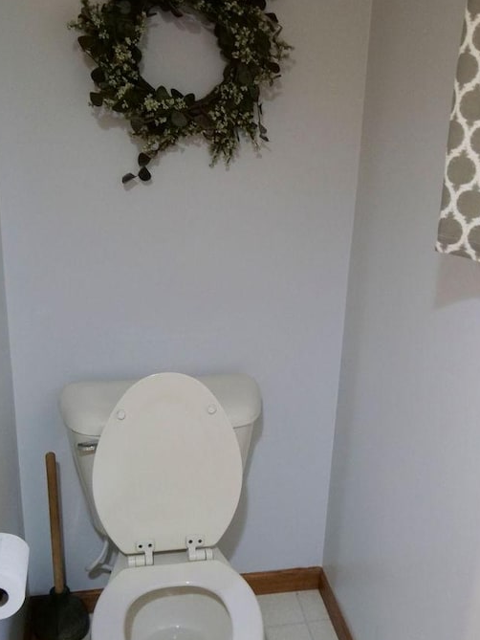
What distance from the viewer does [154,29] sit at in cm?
159

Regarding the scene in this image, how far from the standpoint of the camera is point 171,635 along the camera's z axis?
170 cm

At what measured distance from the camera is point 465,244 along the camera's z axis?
41.4 inches

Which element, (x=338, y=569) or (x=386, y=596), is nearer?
(x=386, y=596)

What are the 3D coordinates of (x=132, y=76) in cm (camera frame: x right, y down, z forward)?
(-24, -54, 153)

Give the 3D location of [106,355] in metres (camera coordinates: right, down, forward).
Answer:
(-0.35, 0.09, 1.82)

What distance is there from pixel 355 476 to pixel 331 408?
228mm

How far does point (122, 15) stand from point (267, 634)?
5.58 ft

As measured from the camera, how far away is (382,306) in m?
1.64

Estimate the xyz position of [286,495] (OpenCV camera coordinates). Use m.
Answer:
(0.14, 0.53, 2.08)

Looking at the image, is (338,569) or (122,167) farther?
(338,569)

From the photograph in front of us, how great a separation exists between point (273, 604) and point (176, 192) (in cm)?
131

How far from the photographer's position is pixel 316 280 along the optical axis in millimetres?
1865

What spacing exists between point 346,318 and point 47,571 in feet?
3.70

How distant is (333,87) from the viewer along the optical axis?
171 centimetres

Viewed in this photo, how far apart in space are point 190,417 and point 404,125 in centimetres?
83

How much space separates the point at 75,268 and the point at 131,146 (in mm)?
334

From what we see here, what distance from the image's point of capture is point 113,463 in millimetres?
1627

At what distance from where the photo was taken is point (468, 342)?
125cm

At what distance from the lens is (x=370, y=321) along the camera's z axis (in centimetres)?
173

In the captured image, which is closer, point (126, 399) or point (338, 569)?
point (126, 399)
